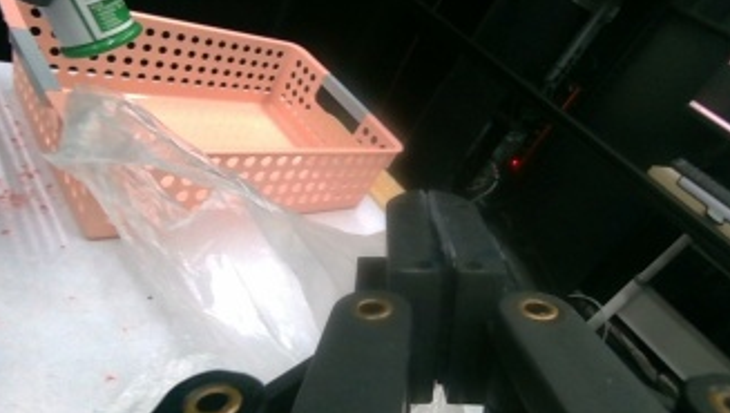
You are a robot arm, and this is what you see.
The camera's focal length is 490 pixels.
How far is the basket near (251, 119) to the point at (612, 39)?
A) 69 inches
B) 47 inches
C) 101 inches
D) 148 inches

A

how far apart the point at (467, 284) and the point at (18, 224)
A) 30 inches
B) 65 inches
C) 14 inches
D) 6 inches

C

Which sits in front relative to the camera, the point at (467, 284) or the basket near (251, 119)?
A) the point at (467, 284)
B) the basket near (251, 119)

A

